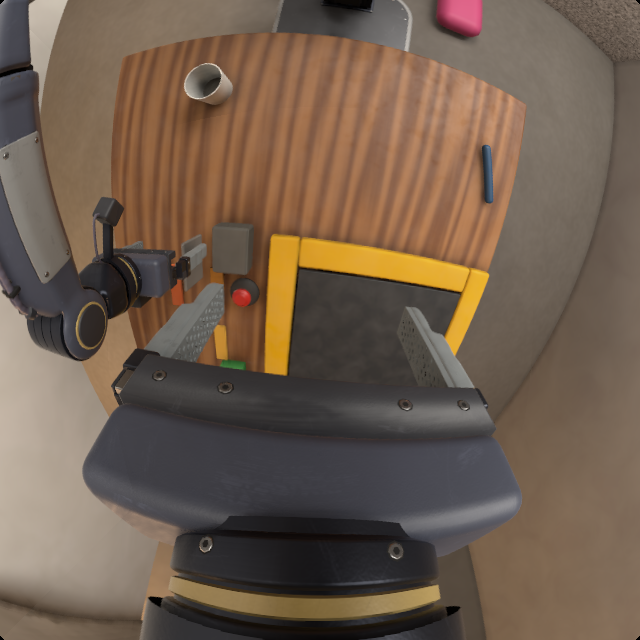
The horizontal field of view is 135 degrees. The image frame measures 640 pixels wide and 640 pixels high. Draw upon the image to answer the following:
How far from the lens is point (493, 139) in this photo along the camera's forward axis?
0.368m

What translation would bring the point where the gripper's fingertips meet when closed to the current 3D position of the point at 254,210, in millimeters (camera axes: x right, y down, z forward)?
(-117, -194, 297)

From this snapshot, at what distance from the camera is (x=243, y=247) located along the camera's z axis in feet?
1.486

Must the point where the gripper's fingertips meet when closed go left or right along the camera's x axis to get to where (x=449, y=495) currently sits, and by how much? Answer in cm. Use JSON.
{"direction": "right", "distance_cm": 3.3}

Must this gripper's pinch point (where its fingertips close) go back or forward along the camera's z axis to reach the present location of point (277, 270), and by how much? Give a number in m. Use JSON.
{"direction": "forward", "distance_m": 0.337}

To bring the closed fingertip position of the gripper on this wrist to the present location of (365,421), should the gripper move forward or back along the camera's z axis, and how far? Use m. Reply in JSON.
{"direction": "back", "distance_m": 0.098}

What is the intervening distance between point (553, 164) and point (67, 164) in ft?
8.956

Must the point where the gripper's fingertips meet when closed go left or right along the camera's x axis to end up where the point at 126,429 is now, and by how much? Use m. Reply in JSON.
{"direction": "left", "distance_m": 0.042}

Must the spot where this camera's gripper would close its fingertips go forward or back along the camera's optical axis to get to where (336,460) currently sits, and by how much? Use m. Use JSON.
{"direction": "back", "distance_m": 0.110}

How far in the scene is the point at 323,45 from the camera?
0.296 m

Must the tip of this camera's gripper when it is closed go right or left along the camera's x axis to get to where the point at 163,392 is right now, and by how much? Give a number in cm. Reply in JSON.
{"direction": "left", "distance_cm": 3.8}

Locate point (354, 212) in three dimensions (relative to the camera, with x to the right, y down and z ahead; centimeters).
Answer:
(6.3, -19.5, 46.4)

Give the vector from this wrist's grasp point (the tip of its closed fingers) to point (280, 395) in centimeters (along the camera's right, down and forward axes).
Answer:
(-0.7, 2.7, -9.4)

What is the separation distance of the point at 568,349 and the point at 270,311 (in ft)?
6.436

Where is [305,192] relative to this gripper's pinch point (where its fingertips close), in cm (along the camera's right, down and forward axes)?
(-2.2, -22.0, 28.1)

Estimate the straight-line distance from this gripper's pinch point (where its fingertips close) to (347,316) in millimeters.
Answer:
392

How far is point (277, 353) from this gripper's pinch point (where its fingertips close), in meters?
0.456

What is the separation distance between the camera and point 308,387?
7.4 cm

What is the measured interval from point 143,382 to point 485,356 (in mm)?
1910

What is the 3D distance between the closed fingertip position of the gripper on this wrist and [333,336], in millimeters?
416
